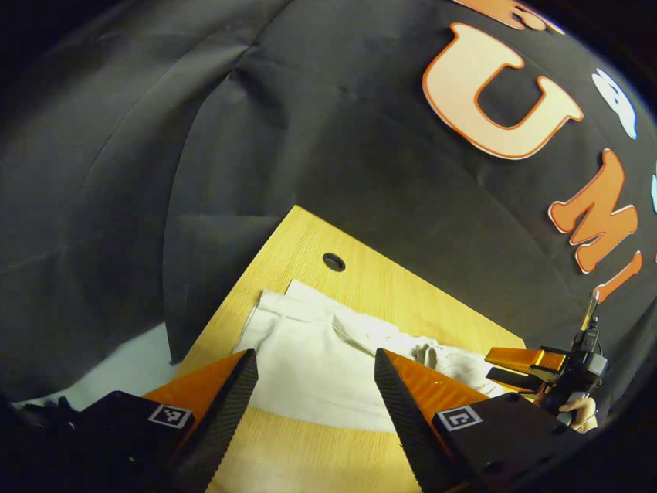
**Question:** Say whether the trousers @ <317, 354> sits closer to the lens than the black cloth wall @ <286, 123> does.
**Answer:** yes

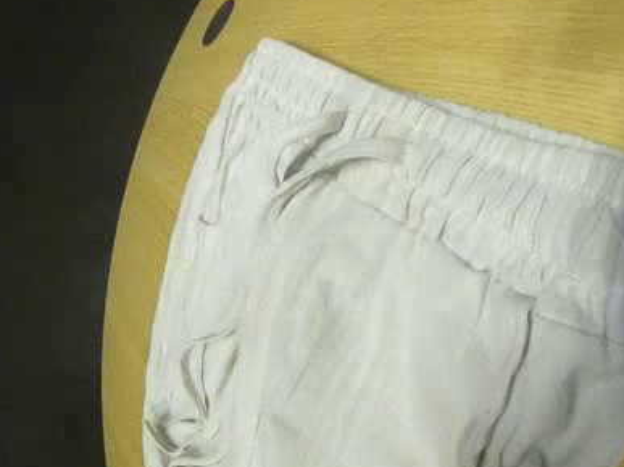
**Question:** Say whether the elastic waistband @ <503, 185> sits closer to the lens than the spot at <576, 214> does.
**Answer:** no

